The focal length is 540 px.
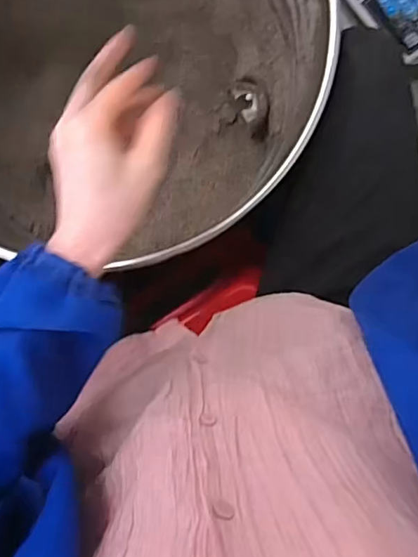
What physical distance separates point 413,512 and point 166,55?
2.598 ft

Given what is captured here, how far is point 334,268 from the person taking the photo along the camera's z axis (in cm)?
55.3

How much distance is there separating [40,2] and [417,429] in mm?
832

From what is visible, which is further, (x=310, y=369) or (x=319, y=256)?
(x=319, y=256)

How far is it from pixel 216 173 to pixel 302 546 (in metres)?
0.718

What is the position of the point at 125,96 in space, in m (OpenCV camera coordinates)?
(-0.060, -0.129, 0.370)

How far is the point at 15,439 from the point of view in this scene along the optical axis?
13.84 inches

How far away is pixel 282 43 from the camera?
2.581 ft

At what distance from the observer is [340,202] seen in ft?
1.819

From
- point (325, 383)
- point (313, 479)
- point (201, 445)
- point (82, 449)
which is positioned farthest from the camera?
point (82, 449)

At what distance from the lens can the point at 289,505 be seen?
278 mm

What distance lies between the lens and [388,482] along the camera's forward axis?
29.6cm

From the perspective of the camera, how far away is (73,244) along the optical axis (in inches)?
14.19

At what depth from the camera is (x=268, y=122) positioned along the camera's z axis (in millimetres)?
842

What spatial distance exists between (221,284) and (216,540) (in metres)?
0.455

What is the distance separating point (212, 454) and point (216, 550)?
0.076 metres

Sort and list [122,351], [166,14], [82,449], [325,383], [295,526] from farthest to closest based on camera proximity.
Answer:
[166,14]
[122,351]
[82,449]
[325,383]
[295,526]

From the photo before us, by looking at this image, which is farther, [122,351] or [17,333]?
[122,351]

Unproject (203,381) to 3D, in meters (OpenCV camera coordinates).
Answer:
(-0.006, 0.075, 0.415)

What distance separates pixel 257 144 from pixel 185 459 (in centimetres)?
64.2

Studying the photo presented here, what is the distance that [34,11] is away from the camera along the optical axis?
32.32 inches

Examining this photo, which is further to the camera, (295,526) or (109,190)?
(109,190)

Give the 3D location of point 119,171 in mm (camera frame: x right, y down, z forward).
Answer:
(-63, -75, 364)
